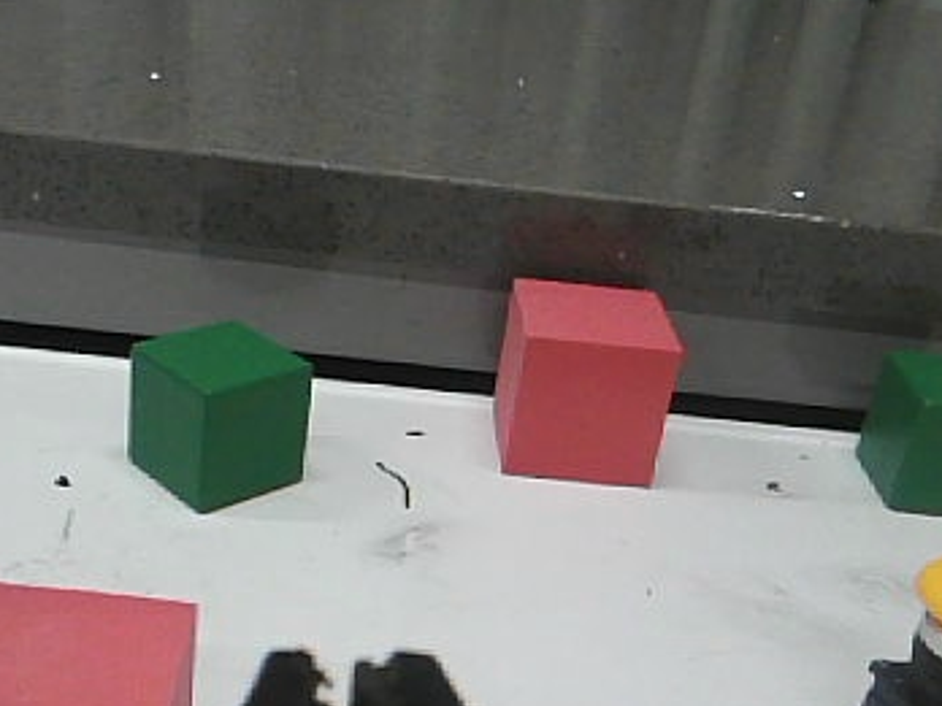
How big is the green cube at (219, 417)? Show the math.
True span: about 6.8 cm
Edge pixels: (219, 325), (219, 507)
Apparent span = 507 - 325 = 182 px
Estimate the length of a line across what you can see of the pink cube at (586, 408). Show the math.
True span: about 8.0 cm
Edge pixels: (579, 481), (598, 287)
Apparent span = sqrt((598 - 579)^2 + (481 - 287)^2) = 195 px
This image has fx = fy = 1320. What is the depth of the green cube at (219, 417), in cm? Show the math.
Depth = focal length * true span / apparent span = 1320 * 6.8 / 182 = 49.3 cm
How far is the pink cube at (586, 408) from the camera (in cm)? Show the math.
Depth = focal length * true span / apparent span = 1320 * 8.0 / 195 = 54.2 cm
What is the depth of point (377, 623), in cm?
42.8
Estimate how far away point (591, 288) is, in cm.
54.4
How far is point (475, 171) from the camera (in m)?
0.555
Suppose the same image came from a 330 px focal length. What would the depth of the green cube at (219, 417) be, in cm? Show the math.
Depth = focal length * true span / apparent span = 330 * 6.8 / 182 = 12.3 cm
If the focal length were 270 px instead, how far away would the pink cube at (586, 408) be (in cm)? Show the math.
Depth = focal length * true span / apparent span = 270 * 8.0 / 195 = 11.1 cm
